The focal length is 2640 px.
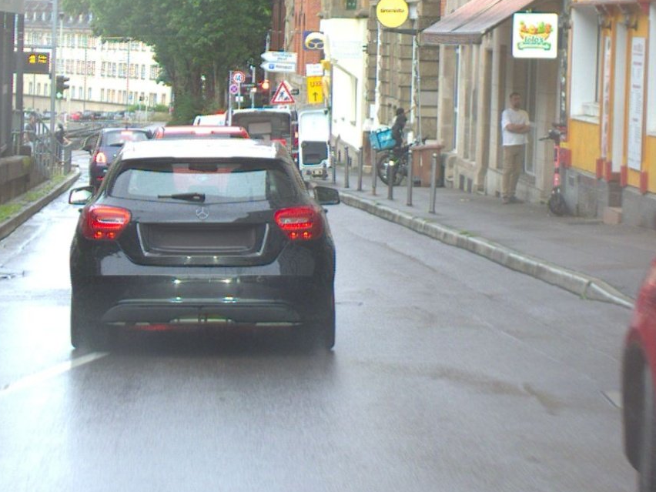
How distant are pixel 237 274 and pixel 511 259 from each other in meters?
13.0

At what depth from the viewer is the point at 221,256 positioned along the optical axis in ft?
54.7

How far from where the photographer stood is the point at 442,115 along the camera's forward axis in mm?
58321

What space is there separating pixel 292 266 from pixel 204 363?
2.71ft

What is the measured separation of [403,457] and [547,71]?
35.6 m

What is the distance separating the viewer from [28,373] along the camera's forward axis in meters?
16.2

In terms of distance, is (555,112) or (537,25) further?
(555,112)

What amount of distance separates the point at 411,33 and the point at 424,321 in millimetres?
51599

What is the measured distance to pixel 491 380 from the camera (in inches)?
613

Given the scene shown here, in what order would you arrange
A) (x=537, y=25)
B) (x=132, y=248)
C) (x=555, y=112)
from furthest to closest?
(x=555, y=112), (x=537, y=25), (x=132, y=248)

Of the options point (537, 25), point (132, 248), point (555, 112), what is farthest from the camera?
point (555, 112)

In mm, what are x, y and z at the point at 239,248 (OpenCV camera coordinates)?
(-563, 14, 16687)

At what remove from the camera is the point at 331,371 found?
1578 centimetres

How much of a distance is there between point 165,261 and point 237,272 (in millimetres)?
458

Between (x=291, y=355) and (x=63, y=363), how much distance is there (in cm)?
150

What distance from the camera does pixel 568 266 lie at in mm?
25814

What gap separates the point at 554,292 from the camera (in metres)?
23.9

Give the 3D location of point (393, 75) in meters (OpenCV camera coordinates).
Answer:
(1.87, -4.87, 76.29)

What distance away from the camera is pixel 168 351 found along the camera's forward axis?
55.5 ft

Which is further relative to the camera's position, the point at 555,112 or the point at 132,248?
the point at 555,112

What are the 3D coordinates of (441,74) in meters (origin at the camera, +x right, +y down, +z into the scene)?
(2.50, -3.76, 58.35)

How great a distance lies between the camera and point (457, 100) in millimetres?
62218
